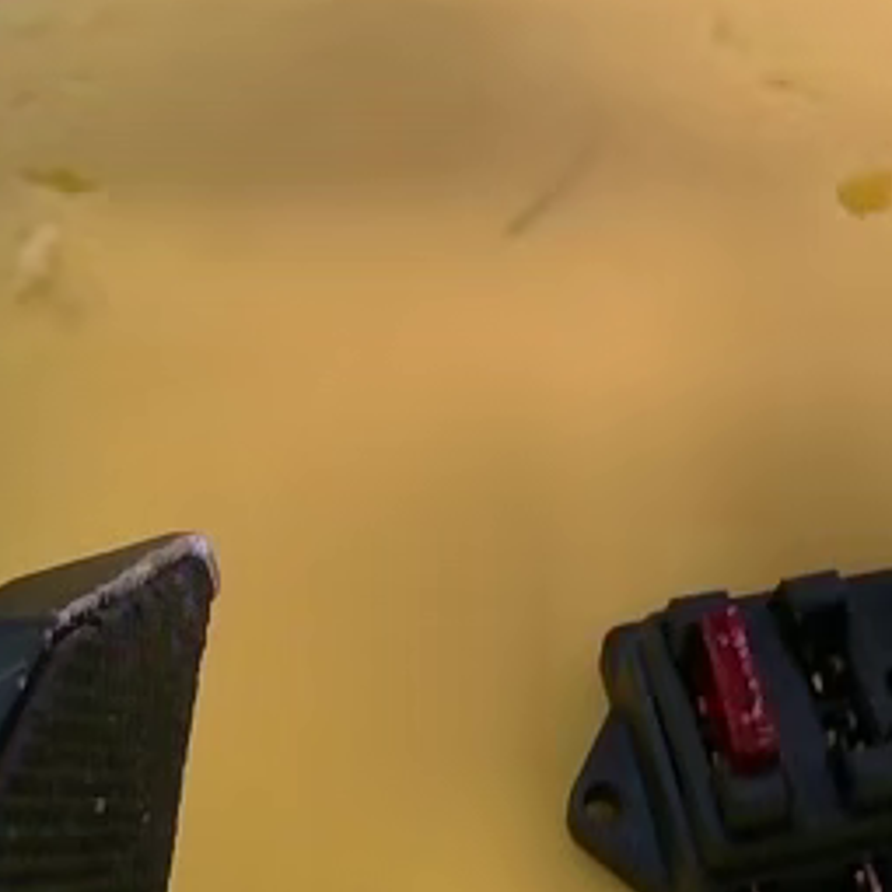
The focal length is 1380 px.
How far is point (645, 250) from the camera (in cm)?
24.4
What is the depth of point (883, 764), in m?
0.16
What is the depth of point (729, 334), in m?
0.23
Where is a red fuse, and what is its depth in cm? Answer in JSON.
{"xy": [732, 701], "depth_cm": 16.2}
